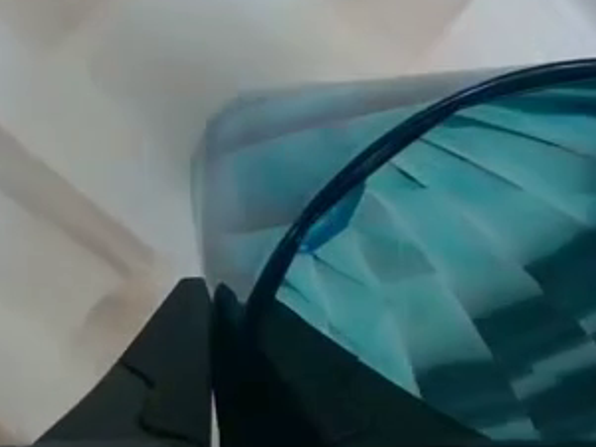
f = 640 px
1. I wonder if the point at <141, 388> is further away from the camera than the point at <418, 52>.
No
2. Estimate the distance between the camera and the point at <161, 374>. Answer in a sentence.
The z-distance from the camera to the point at <161, 374> is 7.1 cm.
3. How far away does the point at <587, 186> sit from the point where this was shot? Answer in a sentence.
The point at <587, 186> lies at roughly 16.7 cm from the camera.
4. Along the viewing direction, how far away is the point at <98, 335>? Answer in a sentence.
From the lens, the point at <98, 335> is about 26.5 cm away.
